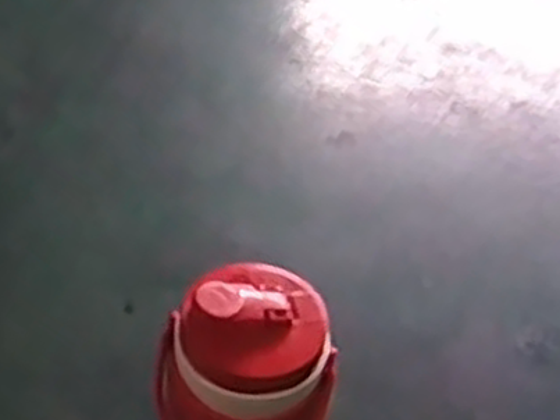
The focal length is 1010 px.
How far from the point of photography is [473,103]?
50.37 inches

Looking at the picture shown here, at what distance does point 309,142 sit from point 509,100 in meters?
0.261

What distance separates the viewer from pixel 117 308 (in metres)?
1.004

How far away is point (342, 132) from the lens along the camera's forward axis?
1224 millimetres

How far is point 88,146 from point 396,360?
44.3cm

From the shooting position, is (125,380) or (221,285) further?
(125,380)

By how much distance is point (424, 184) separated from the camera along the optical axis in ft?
3.856

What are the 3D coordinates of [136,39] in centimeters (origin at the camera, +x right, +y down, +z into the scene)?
(-18.1, -21.6, 127.8)

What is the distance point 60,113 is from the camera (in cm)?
120.4

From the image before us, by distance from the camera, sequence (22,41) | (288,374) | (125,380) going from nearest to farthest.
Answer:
(288,374) → (125,380) → (22,41)

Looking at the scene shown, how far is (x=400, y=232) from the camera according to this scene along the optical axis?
111.7cm

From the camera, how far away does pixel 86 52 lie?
1.250m

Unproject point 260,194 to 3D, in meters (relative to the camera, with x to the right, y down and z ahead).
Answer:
(-0.023, -0.019, 1.181)

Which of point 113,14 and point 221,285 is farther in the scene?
point 113,14

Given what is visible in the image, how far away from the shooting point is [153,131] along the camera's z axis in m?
1.220

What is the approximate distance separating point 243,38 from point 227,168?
23.1cm

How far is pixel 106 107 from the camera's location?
48.09 inches

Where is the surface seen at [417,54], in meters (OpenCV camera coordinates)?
(0.175, -0.199, 1.339)

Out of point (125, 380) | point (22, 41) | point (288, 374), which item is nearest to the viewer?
point (288, 374)

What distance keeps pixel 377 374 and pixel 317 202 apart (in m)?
0.230

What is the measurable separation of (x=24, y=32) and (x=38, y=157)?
0.178 m

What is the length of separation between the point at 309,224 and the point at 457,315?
19.0 centimetres

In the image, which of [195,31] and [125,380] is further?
[195,31]
